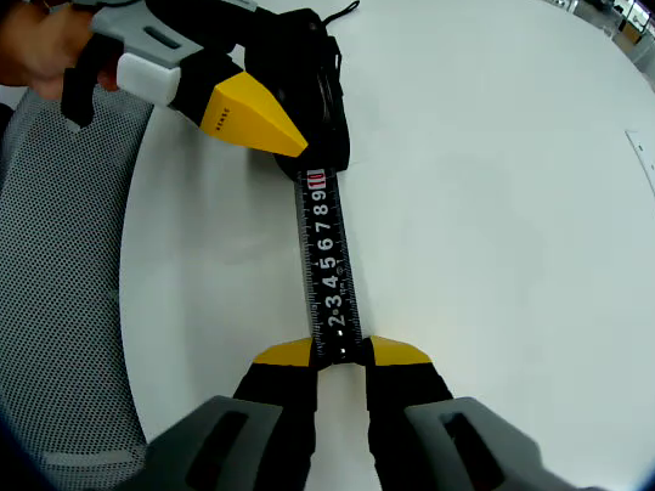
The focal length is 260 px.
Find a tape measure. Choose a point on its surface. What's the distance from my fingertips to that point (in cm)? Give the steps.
Where the fingertips would meet: pixel (351, 334), depth ~ 12.5 cm
Tape measure: pixel (336, 329), depth ~ 11.3 cm
Forward = object depth - fingertip depth = 11.3 - 12.5 = -1.2 cm
Right of the fingertips ~ -0.8 cm
Down from the fingertips ~ -0.9 cm
Straight-line distance = sqrt(forward**2 + right**2 + down**2) = sqrt((-1.2)**2 + (-0.8)**2 + (-0.9)**2) = 1.7 cm
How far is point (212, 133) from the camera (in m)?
0.10
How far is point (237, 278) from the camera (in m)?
0.14
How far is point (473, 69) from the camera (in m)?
0.19
